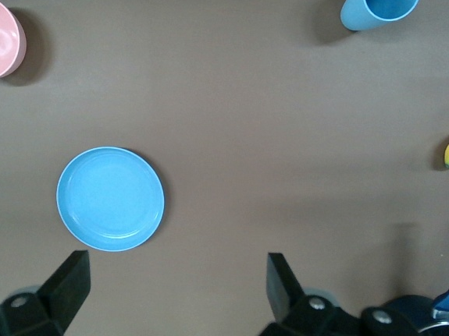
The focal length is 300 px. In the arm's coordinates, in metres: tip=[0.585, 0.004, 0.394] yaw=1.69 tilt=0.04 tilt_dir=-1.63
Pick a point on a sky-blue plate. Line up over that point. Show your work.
Sky-blue plate: at (110, 199)
Where the gripper would land: (201, 159)
Offset right in the image: about -0.172 m
Offset up in the image: about -0.075 m
Image right, in the arm's axes = (cos(yaw), sin(yaw)) = (cos(1.69), sin(1.69)) = (-0.119, 0.993)
Image up, in the arm's axes = (-sin(yaw), cos(yaw)) = (-0.993, -0.119)
Move = offset right * image right + offset up * image up = -0.172 * (-0.119, 0.993) + (-0.075) * (-0.993, -0.119) = (0.095, -0.162) m
Target = tip + move = (0.585, 0.004) + (0.095, -0.162) = (0.680, -0.158) m
Distance to move = sqrt(0.095^2 + (-0.162)^2) = 0.188 m
Lined up before moving (within 0.02 m)? 0.188 >= 0.02, so no
